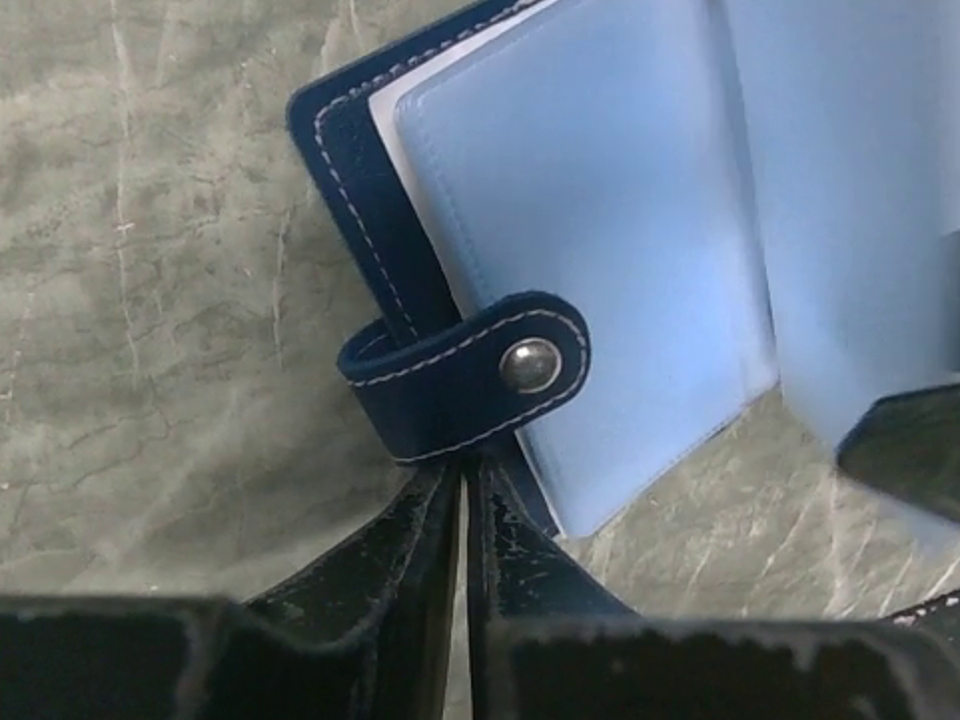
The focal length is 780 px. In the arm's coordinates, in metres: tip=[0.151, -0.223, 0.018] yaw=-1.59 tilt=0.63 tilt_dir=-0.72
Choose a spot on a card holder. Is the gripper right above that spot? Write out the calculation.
Card holder: pixel (667, 176)
Spot straight below the gripper: (476, 450)
Error right in the image ≈ 0.032 m
Error up in the image ≈ 0.055 m
Image right, in the arm's axes = (cos(yaw), sin(yaw)) = (cos(-1.59), sin(-1.59)) = (-0.019, -1.000)
Image up, in the arm's axes = (-sin(yaw), cos(yaw)) = (1.000, -0.019)
Move = error right · image right + error up · image up = 0.032 · (-0.019, -1.000) + 0.055 · (1.000, -0.019) = (0.054, -0.033) m
New position = tip + move = (0.151, -0.223) + (0.054, -0.033) = (0.205, -0.256) m
Length of the move = √(0.054² + (-0.033)²) = 0.063 m
Lined up (within 0.02 m)? 0.063 ≥ 0.02, so no
